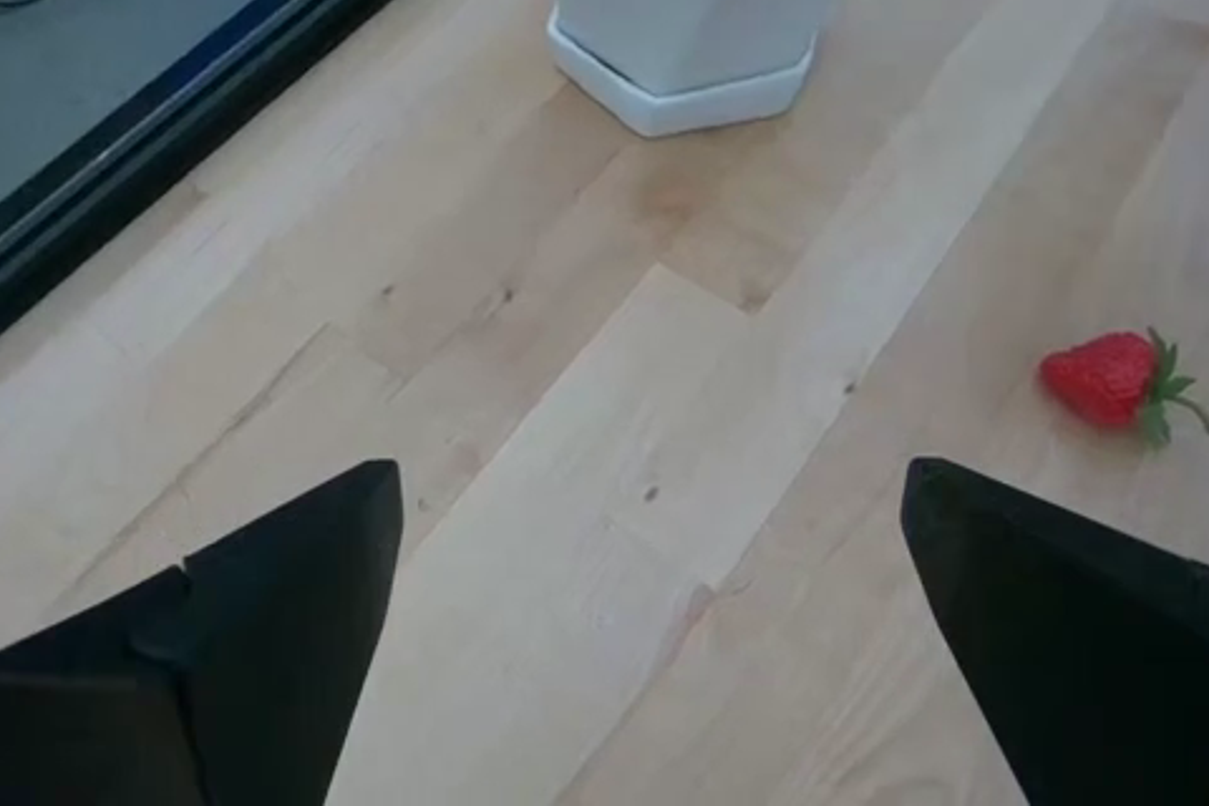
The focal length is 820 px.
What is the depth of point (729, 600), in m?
0.27
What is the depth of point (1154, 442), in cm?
28.9
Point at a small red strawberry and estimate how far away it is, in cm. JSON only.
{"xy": [1109, 376], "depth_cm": 27.9}
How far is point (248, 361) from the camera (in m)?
0.33
